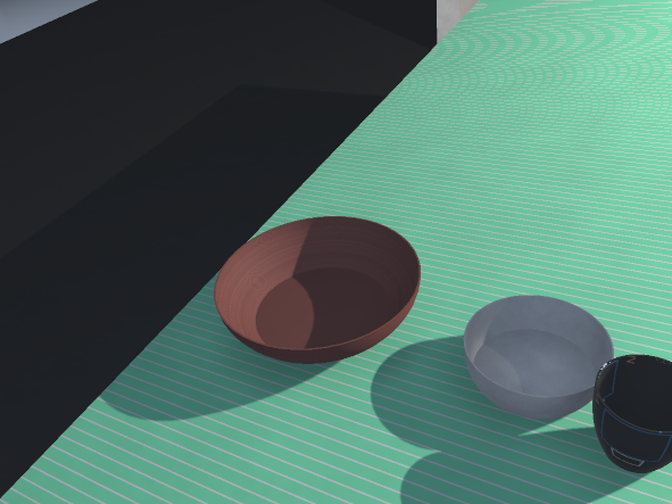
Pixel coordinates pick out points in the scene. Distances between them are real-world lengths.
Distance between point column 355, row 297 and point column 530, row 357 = 17.9 centimeters
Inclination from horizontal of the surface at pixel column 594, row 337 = 80°
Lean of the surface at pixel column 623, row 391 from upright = 12°
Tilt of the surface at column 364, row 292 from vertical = 90°
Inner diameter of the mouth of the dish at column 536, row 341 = 11.4 centimeters
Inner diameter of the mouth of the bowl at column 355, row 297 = 19.6 centimeters
